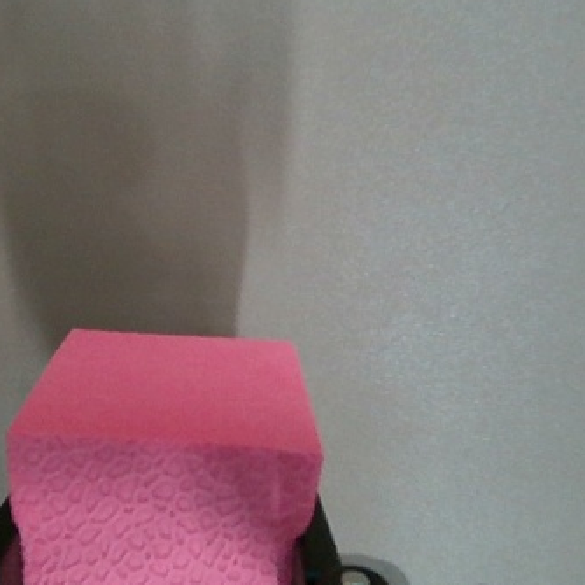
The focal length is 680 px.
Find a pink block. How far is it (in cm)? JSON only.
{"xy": [165, 458], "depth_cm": 12.5}
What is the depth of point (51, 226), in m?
0.220
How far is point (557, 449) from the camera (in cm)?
23.2
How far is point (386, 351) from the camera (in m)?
0.225
